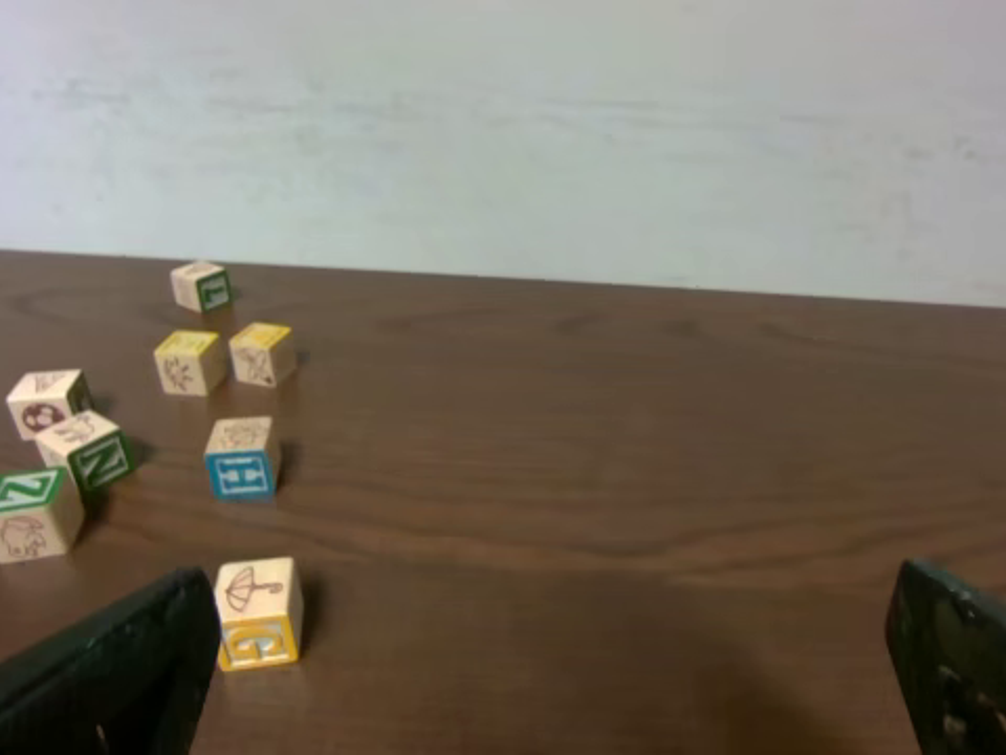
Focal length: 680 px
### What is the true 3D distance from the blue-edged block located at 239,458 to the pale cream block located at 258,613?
It comes to 0.108 metres.

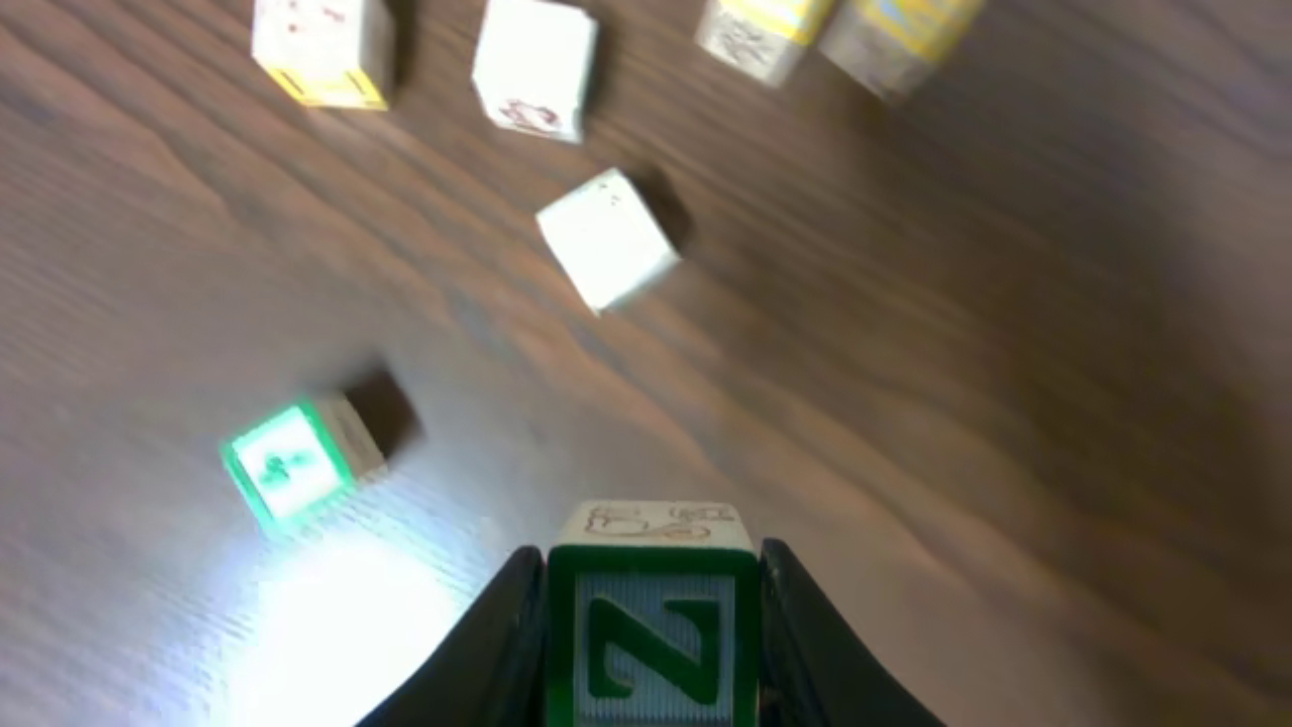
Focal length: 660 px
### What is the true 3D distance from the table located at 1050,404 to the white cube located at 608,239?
It comes to 0.171 metres.

